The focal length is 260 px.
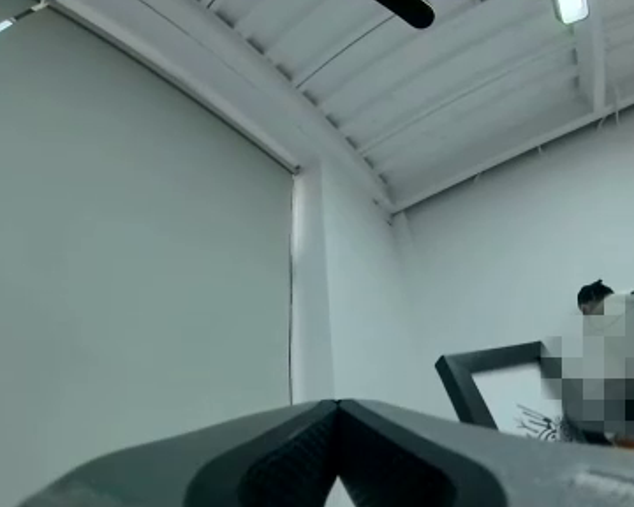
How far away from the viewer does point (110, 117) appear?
2.756 feet

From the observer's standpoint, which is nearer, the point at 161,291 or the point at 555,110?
the point at 161,291

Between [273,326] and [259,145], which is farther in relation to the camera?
[259,145]

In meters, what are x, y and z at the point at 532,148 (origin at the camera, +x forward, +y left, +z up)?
(1.668, -1.694, 0.850)

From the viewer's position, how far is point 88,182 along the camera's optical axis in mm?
717

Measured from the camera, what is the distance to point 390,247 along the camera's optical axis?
6.533 ft

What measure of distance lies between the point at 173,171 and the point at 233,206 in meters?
0.306

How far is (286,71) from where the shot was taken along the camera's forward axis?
4.773 ft

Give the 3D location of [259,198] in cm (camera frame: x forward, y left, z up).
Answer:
(136.9, 30.1, 29.3)

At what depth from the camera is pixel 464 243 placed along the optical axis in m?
1.800

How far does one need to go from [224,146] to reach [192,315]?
2.928 feet

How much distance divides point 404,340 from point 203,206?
136.7 cm

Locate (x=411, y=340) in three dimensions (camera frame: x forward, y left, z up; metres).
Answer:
(1.666, -0.633, -0.587)

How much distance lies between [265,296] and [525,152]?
2.194m

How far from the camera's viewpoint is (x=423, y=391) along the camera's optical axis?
1.545 meters

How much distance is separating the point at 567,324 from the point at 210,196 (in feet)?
6.809

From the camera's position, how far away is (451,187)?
6.671ft

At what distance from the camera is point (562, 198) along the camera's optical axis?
1.420 meters

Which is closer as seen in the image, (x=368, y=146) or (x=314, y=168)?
(x=314, y=168)

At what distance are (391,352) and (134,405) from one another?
123.0 cm

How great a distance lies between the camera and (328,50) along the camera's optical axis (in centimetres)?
134.6

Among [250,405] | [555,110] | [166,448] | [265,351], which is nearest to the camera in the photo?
[166,448]

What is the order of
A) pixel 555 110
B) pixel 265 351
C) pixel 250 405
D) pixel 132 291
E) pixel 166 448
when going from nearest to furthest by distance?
pixel 166 448, pixel 132 291, pixel 250 405, pixel 265 351, pixel 555 110
